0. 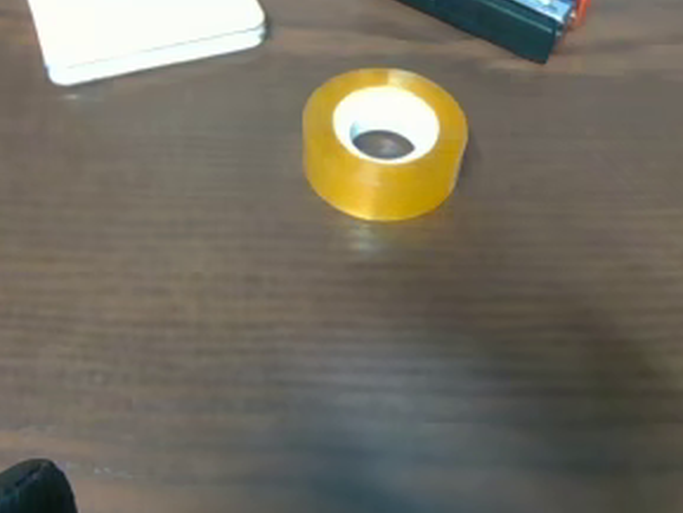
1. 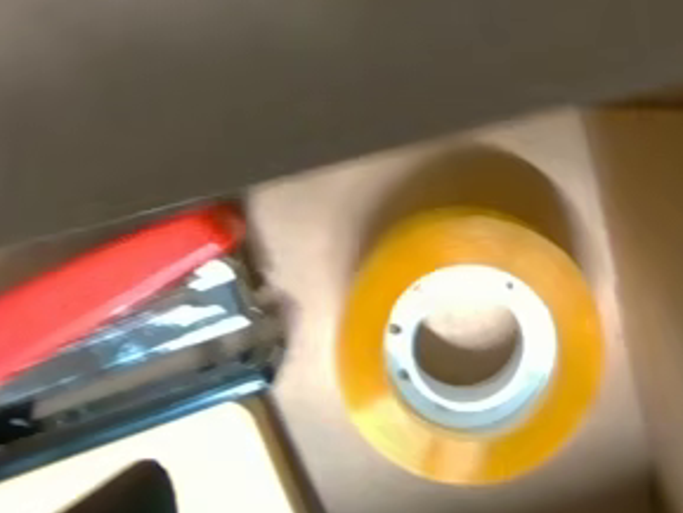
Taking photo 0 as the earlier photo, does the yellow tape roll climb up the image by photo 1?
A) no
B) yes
A)
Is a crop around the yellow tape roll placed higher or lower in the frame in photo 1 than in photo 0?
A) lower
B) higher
A)
